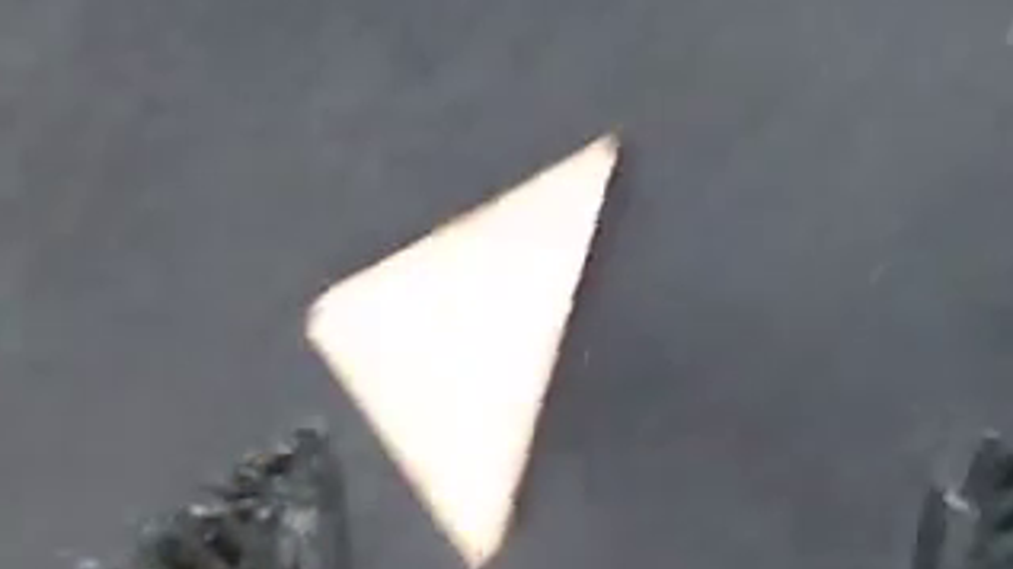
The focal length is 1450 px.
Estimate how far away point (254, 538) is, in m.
0.11
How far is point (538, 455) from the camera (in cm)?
16.6
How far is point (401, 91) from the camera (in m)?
0.15
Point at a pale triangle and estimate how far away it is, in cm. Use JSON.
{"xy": [468, 340], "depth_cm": 16.0}
